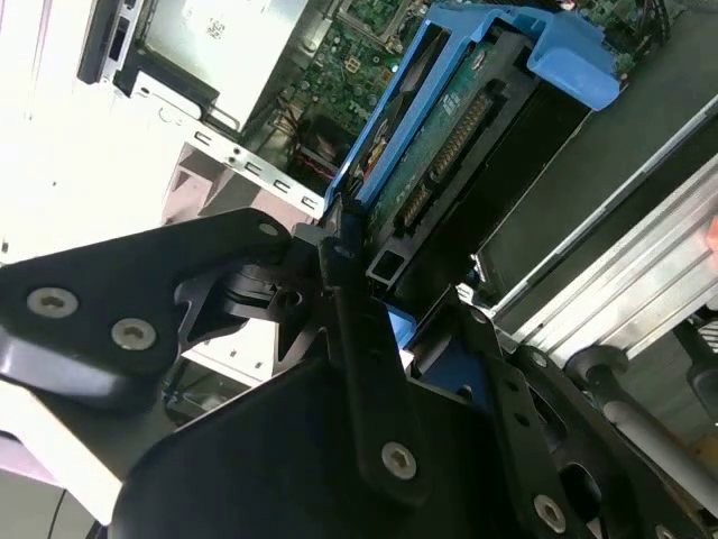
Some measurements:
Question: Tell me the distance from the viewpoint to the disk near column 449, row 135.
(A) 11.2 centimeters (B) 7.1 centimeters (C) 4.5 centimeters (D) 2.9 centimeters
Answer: (A)

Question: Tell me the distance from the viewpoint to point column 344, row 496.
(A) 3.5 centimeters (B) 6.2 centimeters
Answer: (B)

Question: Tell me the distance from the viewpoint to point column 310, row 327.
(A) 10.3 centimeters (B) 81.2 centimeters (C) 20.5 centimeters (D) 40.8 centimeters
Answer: (A)

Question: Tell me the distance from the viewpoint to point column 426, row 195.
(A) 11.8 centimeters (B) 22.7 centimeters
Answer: (A)

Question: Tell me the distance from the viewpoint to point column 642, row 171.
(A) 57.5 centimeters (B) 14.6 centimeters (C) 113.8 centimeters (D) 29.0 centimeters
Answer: (D)

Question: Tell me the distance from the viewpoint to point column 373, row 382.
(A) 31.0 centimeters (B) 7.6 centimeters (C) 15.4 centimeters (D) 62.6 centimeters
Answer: (B)

